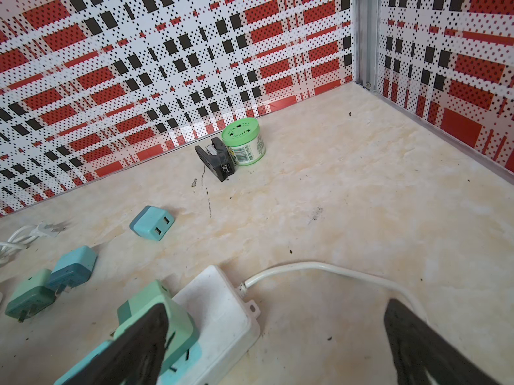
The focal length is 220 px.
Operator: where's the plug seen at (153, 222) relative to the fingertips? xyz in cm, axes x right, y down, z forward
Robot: (-17.0, -0.9, 21.6)
